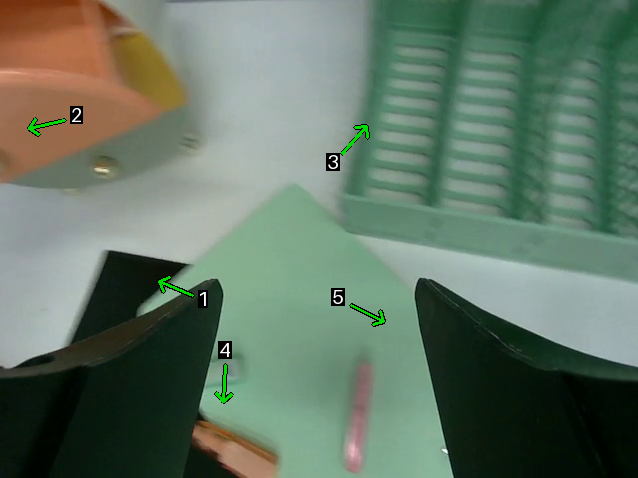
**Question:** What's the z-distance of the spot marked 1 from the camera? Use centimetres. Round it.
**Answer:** 42 cm.

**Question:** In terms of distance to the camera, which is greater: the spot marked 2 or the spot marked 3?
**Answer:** The spot marked 3.

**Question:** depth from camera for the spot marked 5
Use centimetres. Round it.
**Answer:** 37 cm.

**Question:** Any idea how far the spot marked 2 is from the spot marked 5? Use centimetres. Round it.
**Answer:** 31 cm.

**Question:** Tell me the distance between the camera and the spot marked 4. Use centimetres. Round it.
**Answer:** 37 cm.

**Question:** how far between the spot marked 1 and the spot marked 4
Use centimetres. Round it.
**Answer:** 15 cm.

